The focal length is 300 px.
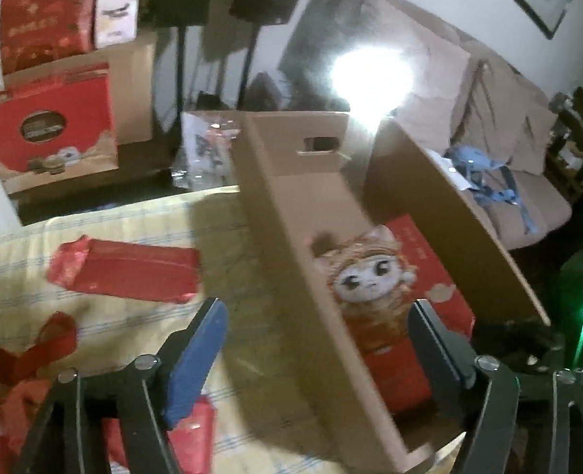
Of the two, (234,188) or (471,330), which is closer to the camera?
(471,330)

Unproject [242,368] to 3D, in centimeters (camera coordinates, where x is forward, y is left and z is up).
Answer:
(26.3, 4.9, -12.6)

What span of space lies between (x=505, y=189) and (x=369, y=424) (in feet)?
4.01

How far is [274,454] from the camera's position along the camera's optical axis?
215 mm

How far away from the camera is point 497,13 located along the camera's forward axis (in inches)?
35.17

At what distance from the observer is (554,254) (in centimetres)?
155.5

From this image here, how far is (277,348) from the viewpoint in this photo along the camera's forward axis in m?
0.28

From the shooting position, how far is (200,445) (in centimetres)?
16.4

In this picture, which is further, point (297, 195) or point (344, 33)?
point (344, 33)

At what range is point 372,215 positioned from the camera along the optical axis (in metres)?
0.42

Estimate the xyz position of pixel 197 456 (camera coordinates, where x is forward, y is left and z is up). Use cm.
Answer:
(15.8, 6.9, -15.3)

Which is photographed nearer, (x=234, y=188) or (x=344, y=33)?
(x=234, y=188)

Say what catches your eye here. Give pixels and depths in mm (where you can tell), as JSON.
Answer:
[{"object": "folded red bag", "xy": [127, 272], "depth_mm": 272}, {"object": "cartoon cat", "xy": [391, 296], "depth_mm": 266}, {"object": "open cardboard box", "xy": [290, 224], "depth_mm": 238}, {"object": "beige sofa", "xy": [501, 119], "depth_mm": 1090}, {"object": "bright lamp glares", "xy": [371, 80]}]

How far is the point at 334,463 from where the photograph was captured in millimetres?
218

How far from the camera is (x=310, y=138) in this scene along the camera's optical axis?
0.41 meters

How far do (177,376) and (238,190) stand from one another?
34.4 centimetres

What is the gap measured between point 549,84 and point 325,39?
201.1 cm

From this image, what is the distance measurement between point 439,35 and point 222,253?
1111mm
